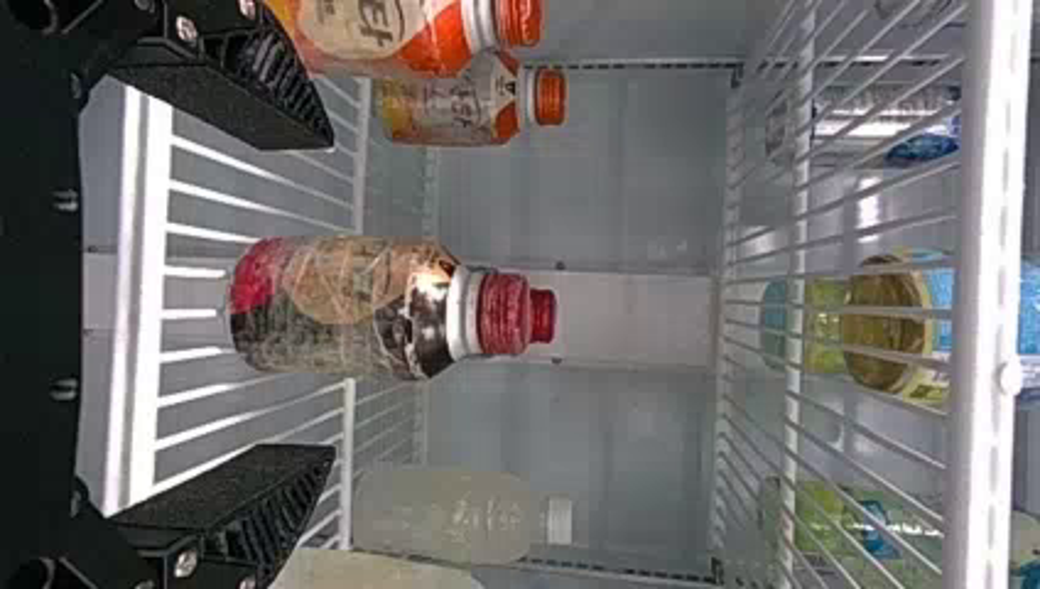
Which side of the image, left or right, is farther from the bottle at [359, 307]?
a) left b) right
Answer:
b
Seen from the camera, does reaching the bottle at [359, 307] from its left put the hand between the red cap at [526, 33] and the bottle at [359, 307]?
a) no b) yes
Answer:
a
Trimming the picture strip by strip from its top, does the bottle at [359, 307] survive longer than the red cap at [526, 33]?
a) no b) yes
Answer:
b
